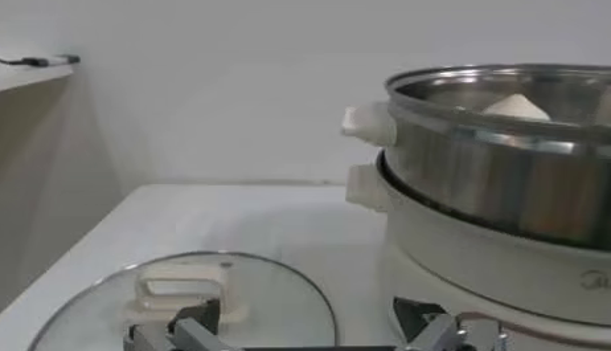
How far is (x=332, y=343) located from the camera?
15.42 inches

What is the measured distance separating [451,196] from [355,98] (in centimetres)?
42.8

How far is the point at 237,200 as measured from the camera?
701 mm

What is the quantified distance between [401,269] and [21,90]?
28.22 inches

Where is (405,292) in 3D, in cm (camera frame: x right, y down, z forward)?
(8.5, 10.0, 37.0)

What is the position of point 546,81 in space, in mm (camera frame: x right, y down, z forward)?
(247, -95, 462)

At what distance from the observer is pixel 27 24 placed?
707 mm

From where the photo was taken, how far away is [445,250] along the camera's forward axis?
32.3 cm

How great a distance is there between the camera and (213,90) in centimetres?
72.1

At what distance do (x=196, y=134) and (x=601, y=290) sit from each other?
2.038ft

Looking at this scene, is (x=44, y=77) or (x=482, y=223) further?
(x=44, y=77)

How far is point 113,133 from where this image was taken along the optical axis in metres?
0.755

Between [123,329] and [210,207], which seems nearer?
[123,329]

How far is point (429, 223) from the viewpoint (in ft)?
1.072

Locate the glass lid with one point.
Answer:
(86, 341)

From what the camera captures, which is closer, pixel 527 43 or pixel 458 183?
pixel 458 183

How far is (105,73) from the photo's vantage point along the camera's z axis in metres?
0.723

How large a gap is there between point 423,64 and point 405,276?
41.6 centimetres
